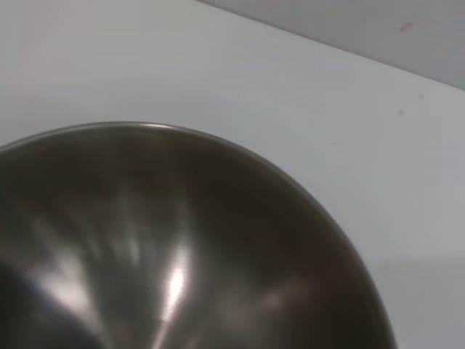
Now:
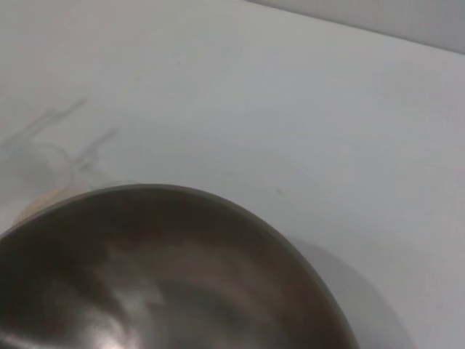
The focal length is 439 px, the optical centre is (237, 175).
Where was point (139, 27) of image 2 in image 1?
out of view
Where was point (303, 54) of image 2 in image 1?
[128, 25]
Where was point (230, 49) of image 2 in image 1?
[43, 13]
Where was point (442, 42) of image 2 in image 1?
[271, 19]
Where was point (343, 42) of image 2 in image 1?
[172, 13]
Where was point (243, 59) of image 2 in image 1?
[58, 26]
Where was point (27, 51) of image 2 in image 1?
out of view
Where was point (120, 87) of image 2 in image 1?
out of view
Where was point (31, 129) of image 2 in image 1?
out of view
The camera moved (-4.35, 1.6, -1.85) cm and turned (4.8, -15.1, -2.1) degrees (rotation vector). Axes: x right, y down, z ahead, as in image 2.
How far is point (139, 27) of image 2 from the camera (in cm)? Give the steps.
In image 1: out of view, so can't triangulate
Estimated depth ≈ 42.5 cm
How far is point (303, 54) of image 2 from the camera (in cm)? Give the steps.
In image 1: (128, 25)
Lens distortion: small
With the camera's turn undone = (128, 25) rotated by (-4.8, 15.1, 2.1) degrees = (252, 67)
Disparity in x = 252 − 303 = -51 px
Pixels from centre = 252 − 237 = 15 px
Depth = (focal length × move right − pixels from centre × move ahead) ÷ disparity = (439 × (-4.35) − 15 × (-1.85)) ÷ (-51) = (-1909.65 − (-27.75)) ÷ (-51) = -1881.9 ÷ (-51) = 36.9 cm
